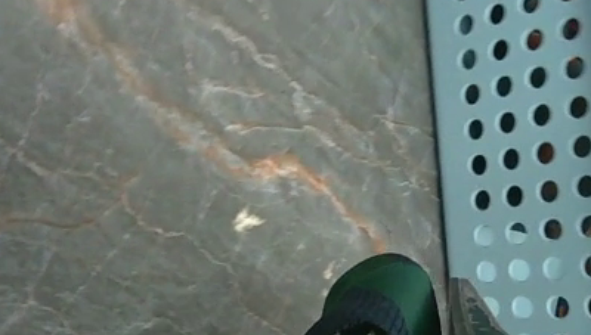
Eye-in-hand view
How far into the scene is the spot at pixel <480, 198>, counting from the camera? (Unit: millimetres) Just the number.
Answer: 258
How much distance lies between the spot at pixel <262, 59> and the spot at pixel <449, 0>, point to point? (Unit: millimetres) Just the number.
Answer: 98
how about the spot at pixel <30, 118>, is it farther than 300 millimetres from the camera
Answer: No.
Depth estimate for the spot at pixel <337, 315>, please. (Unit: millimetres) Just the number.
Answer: 119
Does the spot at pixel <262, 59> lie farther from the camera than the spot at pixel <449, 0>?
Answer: No.
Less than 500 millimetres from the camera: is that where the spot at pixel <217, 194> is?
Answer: Yes.
